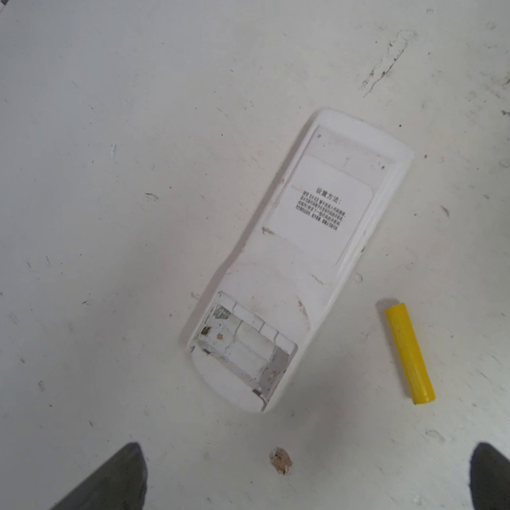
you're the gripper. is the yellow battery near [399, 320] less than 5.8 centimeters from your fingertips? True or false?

false

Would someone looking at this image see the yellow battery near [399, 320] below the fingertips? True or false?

false

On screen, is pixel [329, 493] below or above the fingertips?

below

